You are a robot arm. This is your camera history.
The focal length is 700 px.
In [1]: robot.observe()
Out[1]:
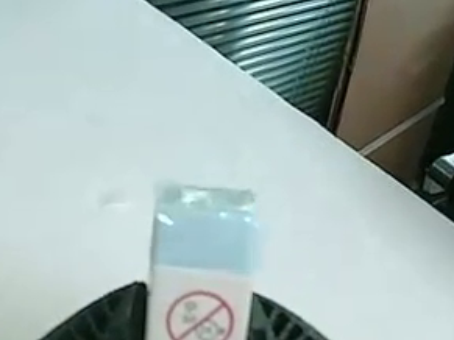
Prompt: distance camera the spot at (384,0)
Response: 1186 mm.

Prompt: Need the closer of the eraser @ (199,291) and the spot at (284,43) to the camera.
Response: The eraser @ (199,291).

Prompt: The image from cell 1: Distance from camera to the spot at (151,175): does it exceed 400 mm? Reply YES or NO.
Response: YES.

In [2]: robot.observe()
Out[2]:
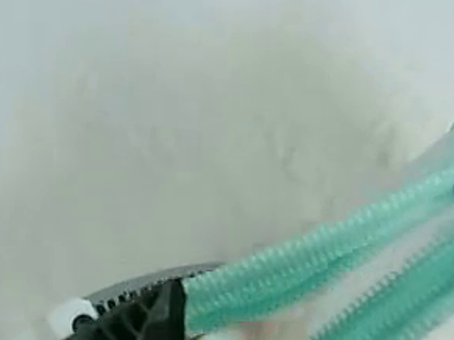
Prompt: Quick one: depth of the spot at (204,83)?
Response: 368 mm.

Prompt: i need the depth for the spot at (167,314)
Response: 126 mm.

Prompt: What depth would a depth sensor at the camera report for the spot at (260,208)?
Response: 345 mm.

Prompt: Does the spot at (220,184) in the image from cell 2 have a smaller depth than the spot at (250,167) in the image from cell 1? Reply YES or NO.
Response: YES.

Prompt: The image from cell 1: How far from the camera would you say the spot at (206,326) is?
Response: 120 mm.

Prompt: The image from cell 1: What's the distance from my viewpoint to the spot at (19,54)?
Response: 539 mm.

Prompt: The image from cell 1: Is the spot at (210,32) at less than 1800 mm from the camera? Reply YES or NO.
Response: YES.

